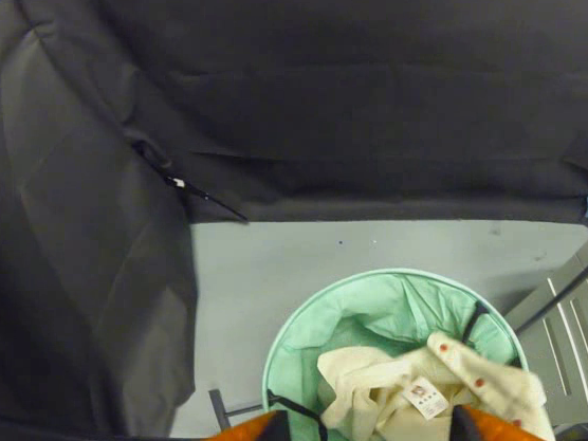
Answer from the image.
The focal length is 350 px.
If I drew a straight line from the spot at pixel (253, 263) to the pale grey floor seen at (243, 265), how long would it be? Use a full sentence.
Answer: The pale grey floor seen at (243, 265) lies at a distance from the spot at pixel (253, 263) of about 0.034 m.
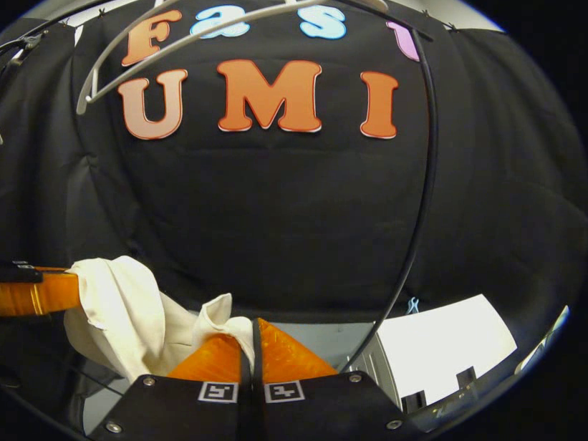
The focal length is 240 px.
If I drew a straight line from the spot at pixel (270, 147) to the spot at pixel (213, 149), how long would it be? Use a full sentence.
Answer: The spot at pixel (213, 149) lies at a distance from the spot at pixel (270, 147) of about 0.211 m.
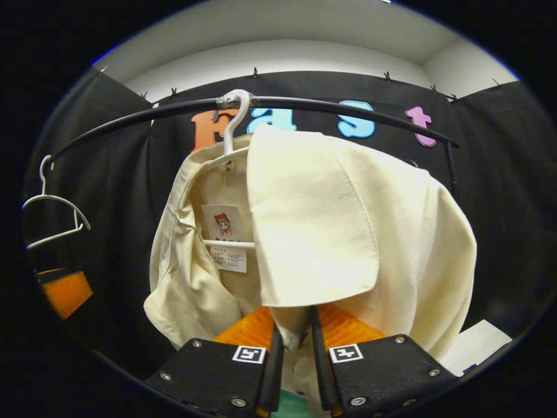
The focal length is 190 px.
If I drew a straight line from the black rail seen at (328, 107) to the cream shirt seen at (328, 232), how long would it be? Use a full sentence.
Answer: The cream shirt seen at (328, 232) lies at a distance from the black rail seen at (328, 107) of about 0.207 m.
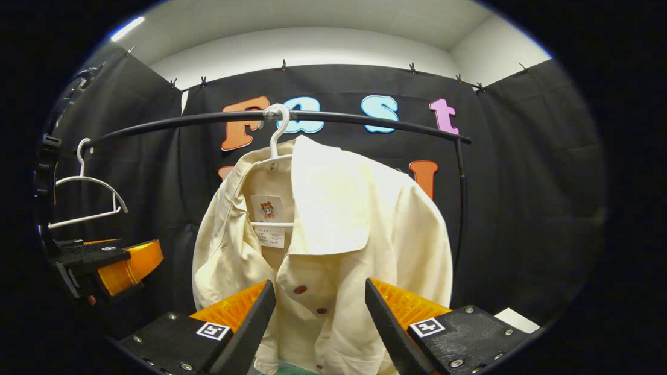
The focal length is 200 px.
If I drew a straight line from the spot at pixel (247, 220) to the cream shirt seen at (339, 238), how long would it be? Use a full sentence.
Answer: The cream shirt seen at (339, 238) lies at a distance from the spot at pixel (247, 220) of about 0.170 m.
